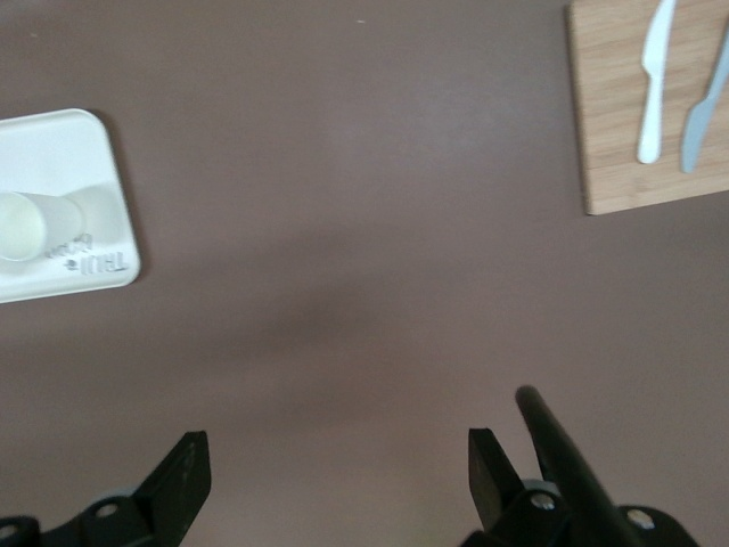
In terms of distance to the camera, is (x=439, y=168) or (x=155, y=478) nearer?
(x=155, y=478)

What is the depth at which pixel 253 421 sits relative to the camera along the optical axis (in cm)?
61.2

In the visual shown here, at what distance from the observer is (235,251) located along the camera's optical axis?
0.559 m

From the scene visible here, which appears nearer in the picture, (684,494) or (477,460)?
(477,460)

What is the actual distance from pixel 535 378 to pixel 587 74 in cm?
37.6

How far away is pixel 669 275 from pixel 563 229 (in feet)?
0.486

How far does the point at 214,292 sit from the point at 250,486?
0.293 metres

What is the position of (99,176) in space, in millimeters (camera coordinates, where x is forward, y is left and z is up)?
(542, 332, 123)

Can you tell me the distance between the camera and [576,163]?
521 millimetres

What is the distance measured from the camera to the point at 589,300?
1.830ft

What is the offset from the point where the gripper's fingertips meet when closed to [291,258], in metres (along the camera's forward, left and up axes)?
(0.395, 0.086, 0.081)

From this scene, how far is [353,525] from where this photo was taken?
646 mm

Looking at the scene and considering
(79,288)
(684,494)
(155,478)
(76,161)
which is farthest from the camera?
(684,494)

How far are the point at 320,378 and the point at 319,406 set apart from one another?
0.041 meters

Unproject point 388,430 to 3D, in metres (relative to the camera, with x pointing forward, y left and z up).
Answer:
(0.608, -0.030, -0.214)

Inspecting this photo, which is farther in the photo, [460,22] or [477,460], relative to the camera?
[460,22]

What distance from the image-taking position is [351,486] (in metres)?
0.631

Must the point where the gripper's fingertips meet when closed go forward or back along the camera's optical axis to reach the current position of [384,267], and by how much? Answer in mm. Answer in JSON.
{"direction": "forward", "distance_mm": 393}

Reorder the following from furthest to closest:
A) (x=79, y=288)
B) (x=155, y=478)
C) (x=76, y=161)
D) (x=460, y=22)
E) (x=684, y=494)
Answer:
(x=684, y=494) → (x=79, y=288) → (x=76, y=161) → (x=460, y=22) → (x=155, y=478)

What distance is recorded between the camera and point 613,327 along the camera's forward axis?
56.4 cm

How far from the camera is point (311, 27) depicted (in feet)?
1.633

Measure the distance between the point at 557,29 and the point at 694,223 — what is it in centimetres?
28.5

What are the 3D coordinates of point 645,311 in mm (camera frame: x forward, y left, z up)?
(558, -355, -46)

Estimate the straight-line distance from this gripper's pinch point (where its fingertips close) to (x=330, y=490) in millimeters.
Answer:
534

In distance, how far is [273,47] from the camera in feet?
1.653

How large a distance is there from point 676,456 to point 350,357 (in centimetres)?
47.1

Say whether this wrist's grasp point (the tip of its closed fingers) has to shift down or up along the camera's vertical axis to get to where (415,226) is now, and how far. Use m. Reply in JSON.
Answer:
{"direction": "up", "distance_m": 0.120}
